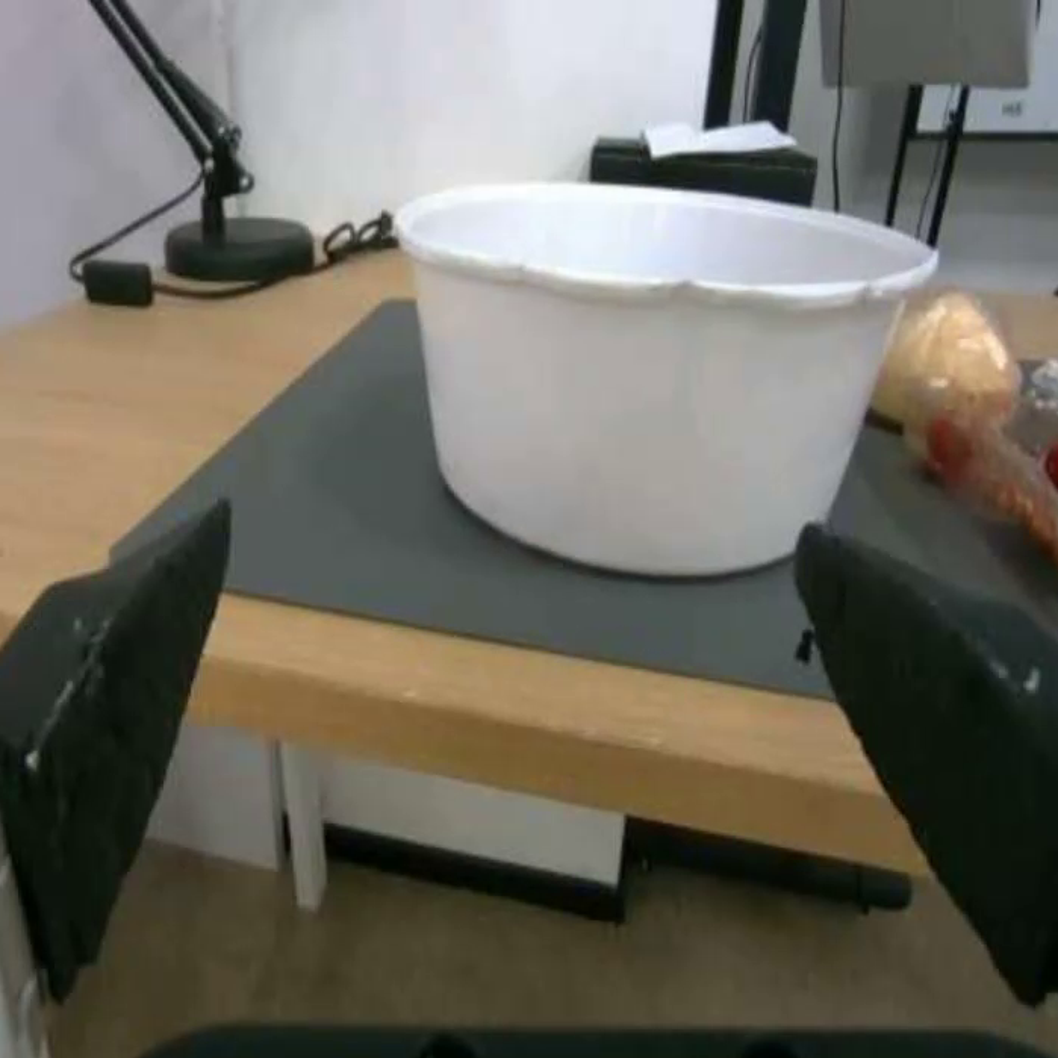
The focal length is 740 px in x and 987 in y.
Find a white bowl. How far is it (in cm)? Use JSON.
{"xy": [653, 360], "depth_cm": 25.6}
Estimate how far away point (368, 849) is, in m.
1.213
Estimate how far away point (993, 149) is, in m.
2.510
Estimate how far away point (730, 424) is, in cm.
26.6
